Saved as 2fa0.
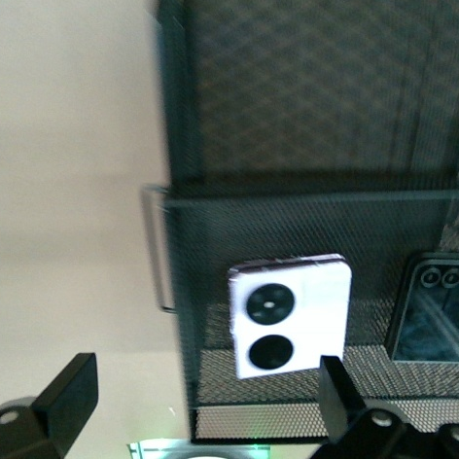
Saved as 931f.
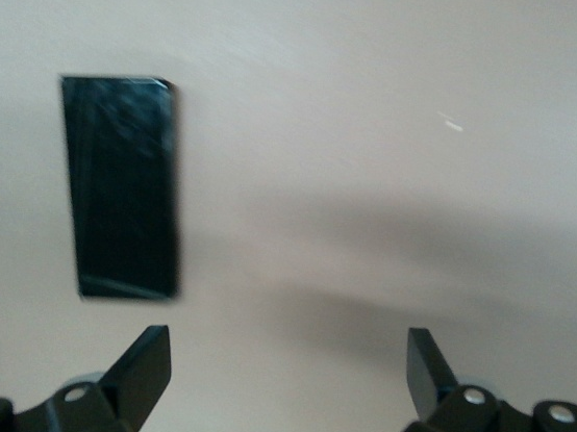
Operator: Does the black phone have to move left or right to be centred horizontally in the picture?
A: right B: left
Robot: A: right
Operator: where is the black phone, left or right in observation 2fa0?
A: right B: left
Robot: A: right
